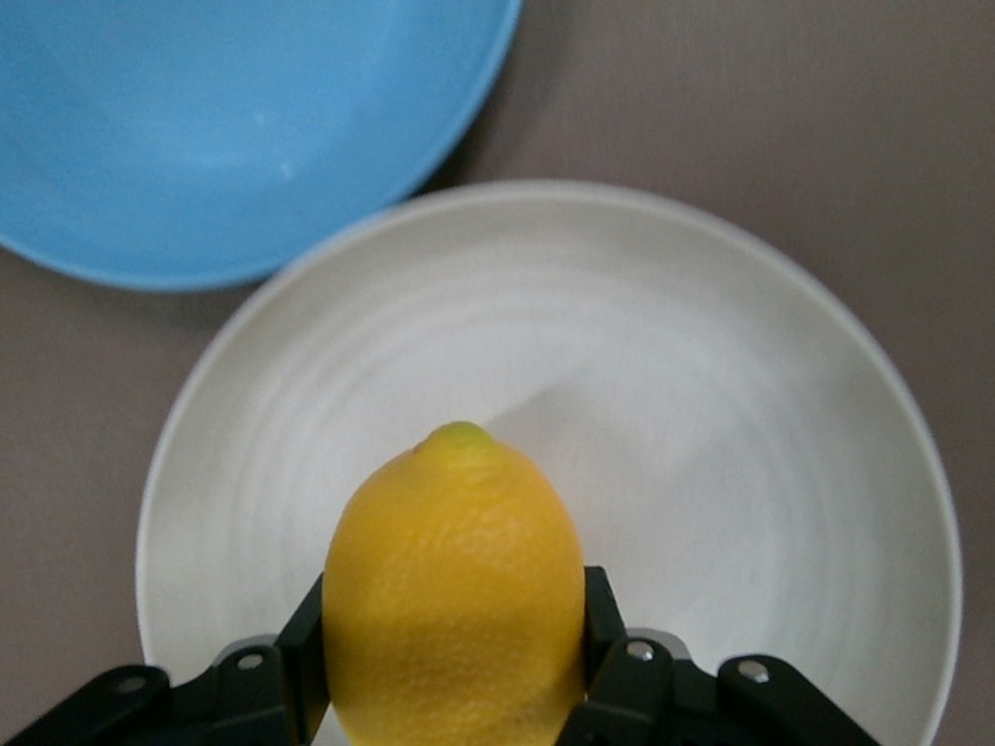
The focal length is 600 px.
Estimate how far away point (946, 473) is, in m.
0.185
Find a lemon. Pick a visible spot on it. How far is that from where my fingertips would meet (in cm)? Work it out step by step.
Where the fingertips would meet: at (461, 594), depth: about 16.4 cm
Lemon: at (454, 582), depth: about 11.8 cm
Ahead = object depth - fingertip depth = 11.8 - 16.4 = -4.6 cm
Right of the fingertips: about 0.2 cm
Down from the fingertips: about -1.9 cm
Straight-line distance = sqrt(ahead^2 + right^2 + down^2) = sqrt((-4.6)^2 + 0.2^2 + (-1.9)^2) = 5.0 cm
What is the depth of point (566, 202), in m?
0.166
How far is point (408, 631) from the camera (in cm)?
11.8
